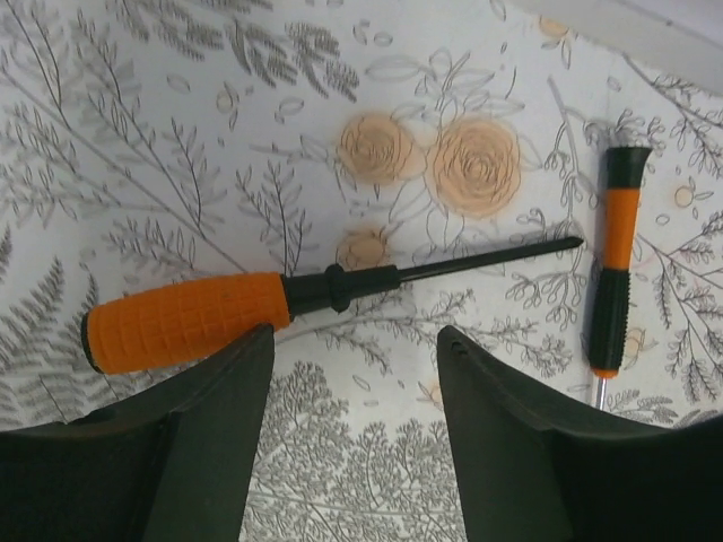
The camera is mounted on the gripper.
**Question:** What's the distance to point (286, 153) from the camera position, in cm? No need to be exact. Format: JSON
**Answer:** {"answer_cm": 16}

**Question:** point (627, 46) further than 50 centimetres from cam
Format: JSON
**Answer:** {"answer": false}

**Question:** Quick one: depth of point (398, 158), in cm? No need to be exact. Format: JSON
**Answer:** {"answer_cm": 17}

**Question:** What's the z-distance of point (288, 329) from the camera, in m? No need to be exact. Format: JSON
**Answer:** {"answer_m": 0.17}

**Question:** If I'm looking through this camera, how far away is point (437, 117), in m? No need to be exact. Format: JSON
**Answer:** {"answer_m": 0.17}

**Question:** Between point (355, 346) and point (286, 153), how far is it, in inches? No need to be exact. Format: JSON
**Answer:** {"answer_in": 3}

